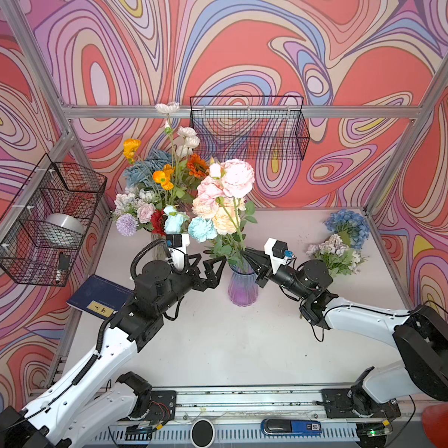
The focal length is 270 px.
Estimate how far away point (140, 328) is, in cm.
52.8
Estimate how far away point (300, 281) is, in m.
0.649
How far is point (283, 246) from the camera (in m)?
0.625
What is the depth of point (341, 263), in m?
0.974
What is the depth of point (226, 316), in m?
0.921
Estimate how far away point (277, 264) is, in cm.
68.6
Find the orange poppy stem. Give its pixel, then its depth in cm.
(162, 177), 72.3 cm
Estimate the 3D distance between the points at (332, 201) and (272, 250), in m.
0.776
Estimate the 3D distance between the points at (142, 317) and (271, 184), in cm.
83.9
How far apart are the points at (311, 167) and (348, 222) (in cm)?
26.9
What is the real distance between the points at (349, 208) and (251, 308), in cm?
72.3
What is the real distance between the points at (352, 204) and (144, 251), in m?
1.107
